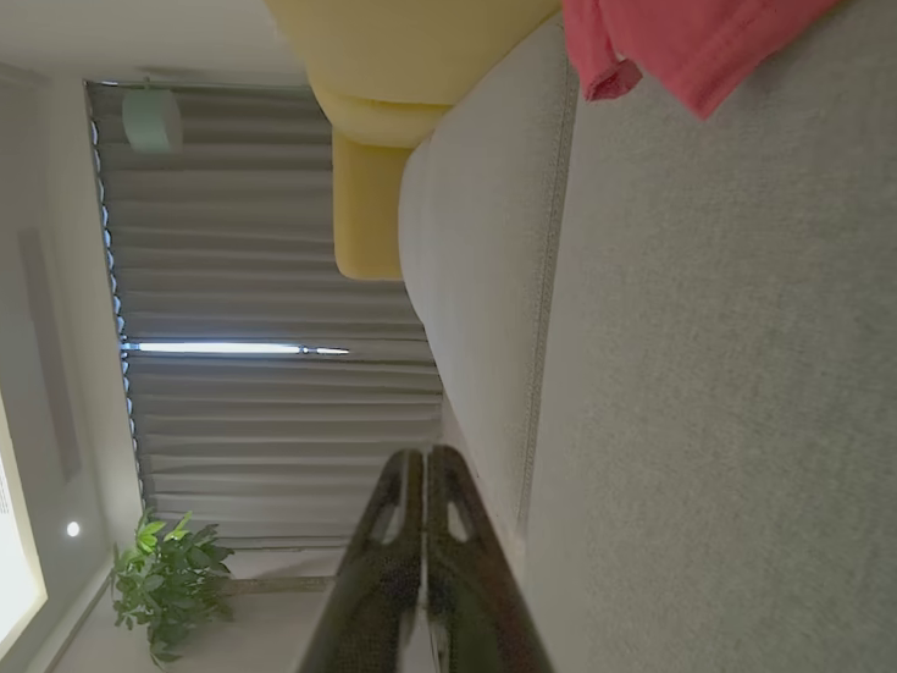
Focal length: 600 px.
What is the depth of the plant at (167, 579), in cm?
339.7
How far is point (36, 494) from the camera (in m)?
3.330
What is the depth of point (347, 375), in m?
3.901
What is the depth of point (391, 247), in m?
2.748
